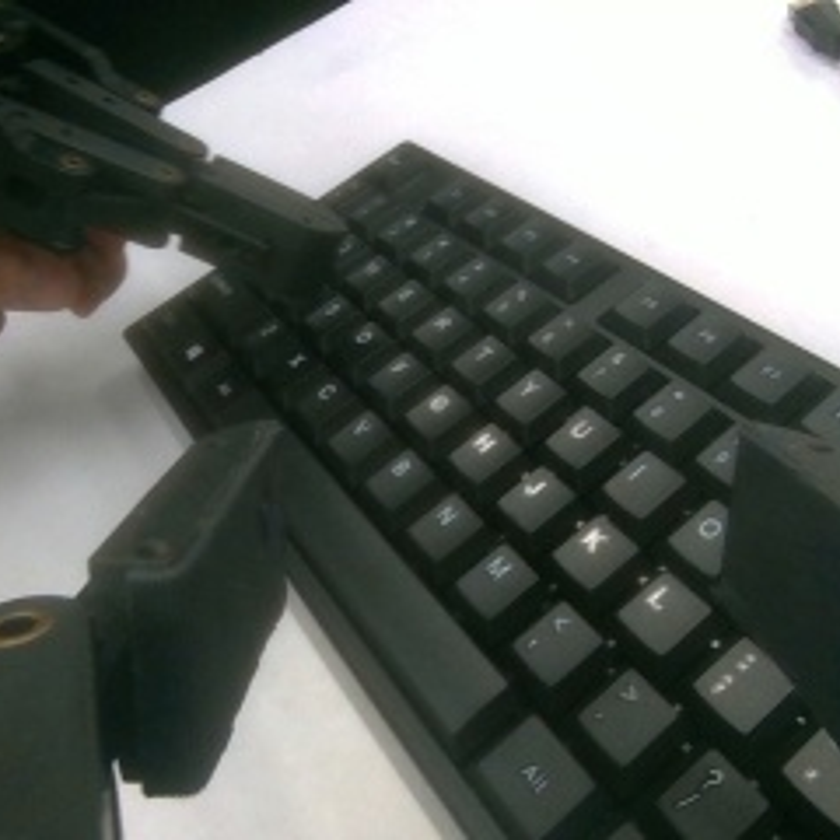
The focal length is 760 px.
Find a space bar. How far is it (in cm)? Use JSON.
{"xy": [456, 691], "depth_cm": 15.0}
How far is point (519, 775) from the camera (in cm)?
13.7
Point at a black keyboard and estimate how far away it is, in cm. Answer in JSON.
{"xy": [512, 383], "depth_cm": 19.7}
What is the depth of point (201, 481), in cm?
8.4
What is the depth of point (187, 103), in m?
0.40
